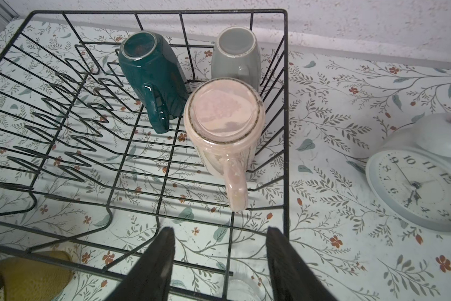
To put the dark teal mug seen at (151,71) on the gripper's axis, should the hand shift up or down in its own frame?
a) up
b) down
a) up
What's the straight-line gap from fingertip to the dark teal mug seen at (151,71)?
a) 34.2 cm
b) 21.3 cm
b) 21.3 cm
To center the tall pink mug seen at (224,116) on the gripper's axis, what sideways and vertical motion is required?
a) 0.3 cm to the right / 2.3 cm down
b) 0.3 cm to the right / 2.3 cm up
b) 0.3 cm to the right / 2.3 cm up
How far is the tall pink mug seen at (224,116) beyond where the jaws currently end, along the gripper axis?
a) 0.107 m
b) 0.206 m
a) 0.107 m
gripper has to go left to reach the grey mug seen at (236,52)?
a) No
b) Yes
a) No
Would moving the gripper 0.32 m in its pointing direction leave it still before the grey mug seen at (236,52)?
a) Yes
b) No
b) No
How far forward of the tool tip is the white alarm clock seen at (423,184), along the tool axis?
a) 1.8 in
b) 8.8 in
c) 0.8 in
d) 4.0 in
d) 4.0 in
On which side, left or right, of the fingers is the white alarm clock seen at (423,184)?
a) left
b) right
b) right
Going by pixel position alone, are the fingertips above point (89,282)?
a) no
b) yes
b) yes
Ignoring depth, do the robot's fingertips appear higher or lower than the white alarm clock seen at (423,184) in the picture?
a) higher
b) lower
b) lower
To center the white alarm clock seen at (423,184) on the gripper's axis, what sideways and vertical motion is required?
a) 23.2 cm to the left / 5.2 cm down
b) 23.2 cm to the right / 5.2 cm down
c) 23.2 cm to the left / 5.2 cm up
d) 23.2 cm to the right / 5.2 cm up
b) 23.2 cm to the right / 5.2 cm down
